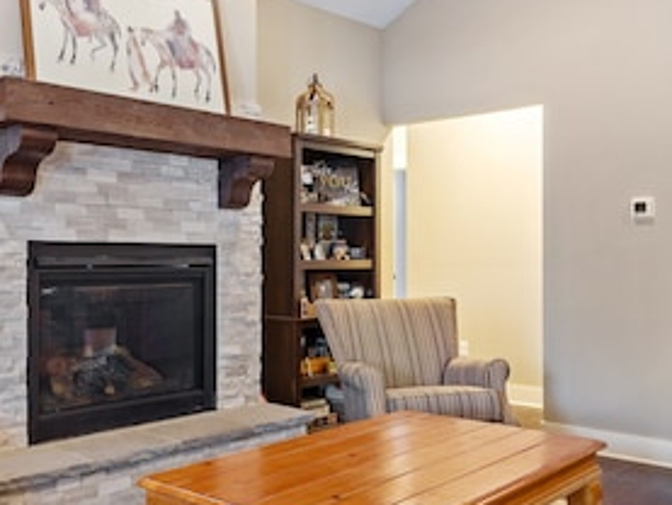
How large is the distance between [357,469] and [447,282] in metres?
4.13

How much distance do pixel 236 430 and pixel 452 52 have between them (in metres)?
3.02

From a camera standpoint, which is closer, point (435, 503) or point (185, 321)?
point (435, 503)

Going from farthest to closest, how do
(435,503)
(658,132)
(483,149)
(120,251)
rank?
(483,149), (658,132), (120,251), (435,503)

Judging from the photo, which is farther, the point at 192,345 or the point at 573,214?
the point at 573,214

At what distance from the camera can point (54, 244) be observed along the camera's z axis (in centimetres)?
318

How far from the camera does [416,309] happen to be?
4.45m

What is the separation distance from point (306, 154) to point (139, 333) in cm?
181

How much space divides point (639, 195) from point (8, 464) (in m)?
3.51

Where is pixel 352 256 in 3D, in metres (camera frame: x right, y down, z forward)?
(0.10, 0.03, 5.15)

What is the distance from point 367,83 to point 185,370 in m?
2.62

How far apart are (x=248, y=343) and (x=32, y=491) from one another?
1518 millimetres

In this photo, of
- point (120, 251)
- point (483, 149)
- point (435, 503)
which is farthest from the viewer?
point (483, 149)

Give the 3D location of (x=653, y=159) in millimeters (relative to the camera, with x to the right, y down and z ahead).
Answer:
(1709, -501, 4422)

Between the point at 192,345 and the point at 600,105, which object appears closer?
the point at 192,345

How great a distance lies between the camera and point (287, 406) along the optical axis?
420cm

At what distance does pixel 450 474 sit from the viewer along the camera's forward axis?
230 centimetres

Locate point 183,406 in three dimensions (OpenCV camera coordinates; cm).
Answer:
(-74, 74, 368)

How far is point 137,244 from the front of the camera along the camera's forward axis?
3507 mm

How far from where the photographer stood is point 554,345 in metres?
4.75

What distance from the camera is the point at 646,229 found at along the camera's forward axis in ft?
14.6

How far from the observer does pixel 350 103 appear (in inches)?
210

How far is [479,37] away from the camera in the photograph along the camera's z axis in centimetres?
508
